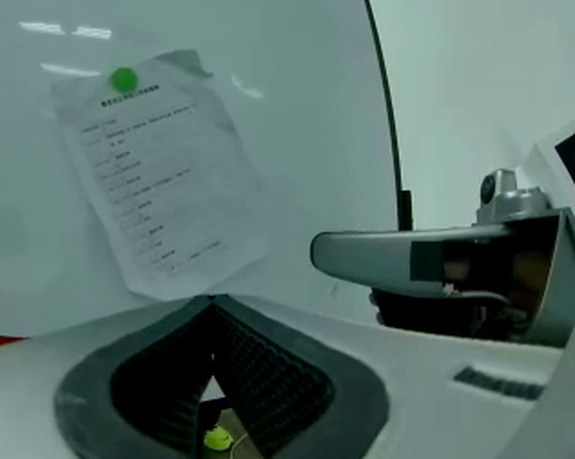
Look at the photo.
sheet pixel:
(162, 175)
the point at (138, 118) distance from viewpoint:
27.2 cm
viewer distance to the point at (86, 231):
24.8 cm
